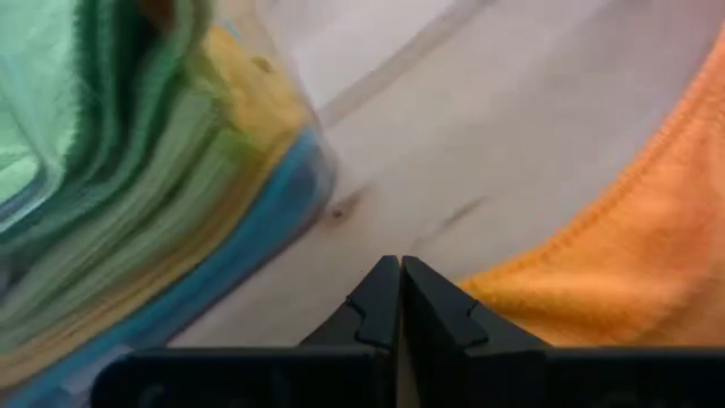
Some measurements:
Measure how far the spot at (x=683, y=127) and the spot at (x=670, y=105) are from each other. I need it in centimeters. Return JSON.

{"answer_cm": 0.9}

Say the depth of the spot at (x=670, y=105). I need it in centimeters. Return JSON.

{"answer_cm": 11.2}

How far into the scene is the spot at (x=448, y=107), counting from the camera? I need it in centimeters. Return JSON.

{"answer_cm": 13.4}

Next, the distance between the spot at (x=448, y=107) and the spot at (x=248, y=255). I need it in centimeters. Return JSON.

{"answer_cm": 8.9}

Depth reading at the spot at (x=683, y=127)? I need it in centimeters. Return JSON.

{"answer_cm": 10.8}

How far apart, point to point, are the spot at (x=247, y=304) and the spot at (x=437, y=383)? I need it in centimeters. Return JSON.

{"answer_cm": 7.4}

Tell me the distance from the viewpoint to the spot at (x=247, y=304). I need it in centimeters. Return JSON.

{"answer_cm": 12.1}

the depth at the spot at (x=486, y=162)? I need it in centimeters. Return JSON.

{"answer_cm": 12.0}

